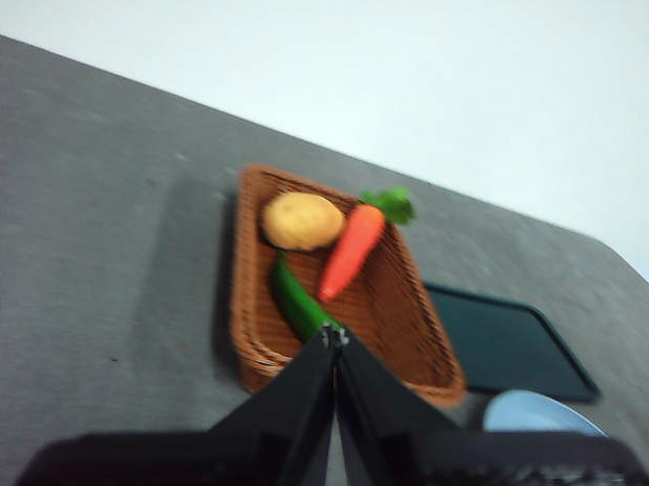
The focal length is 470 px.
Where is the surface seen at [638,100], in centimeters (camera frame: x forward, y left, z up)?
(84.4, -56.5, 25.7)

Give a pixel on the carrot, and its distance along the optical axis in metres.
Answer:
[351, 252], 0.481 metres

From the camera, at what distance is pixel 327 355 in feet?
0.363

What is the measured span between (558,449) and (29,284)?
0.373 meters

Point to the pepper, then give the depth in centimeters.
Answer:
(296, 297), 41.1 centimeters

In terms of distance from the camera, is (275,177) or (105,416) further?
(275,177)

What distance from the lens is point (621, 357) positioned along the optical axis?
0.677m

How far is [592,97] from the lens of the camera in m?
0.824

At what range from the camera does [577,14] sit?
0.724 m

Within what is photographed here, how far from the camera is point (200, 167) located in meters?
0.573

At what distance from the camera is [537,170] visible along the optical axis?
908 mm

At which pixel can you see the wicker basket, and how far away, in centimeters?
[255, 339], 31.7 centimeters

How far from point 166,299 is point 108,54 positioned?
1.404 ft

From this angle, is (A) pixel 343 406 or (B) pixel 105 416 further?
(B) pixel 105 416

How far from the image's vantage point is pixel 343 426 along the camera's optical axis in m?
0.111

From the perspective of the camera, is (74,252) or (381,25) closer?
(74,252)

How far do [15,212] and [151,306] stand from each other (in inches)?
5.36

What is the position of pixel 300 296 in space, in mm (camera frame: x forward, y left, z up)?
(412, 21, -46)

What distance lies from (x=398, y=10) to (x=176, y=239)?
1.537 ft

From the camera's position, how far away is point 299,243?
48.5 centimetres
